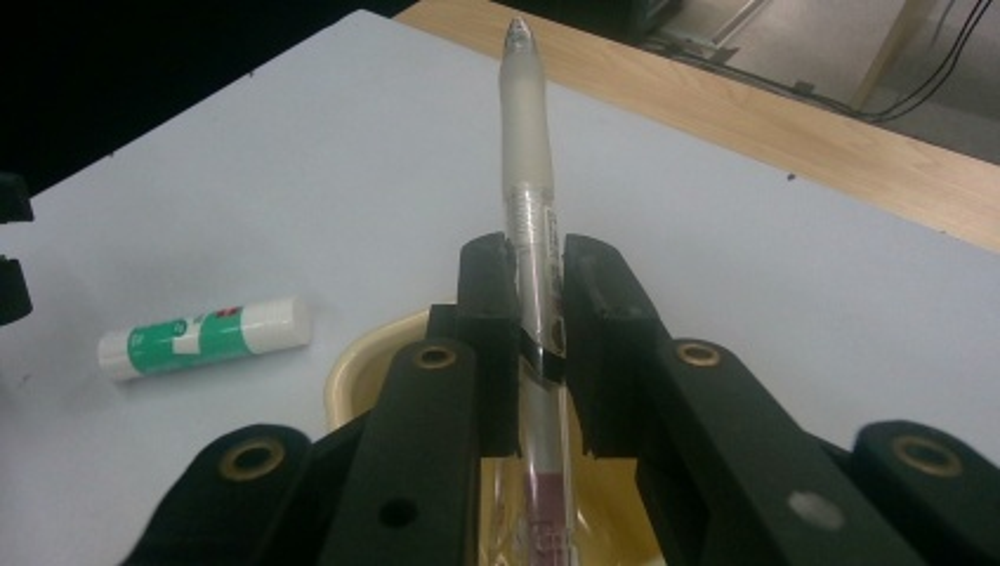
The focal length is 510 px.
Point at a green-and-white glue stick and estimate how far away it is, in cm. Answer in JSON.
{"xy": [175, 345], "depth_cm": 24.6}
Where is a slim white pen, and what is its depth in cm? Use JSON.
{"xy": [529, 194], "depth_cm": 10.4}
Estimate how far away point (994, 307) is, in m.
0.243
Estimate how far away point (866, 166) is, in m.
0.331
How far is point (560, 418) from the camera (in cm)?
8.7
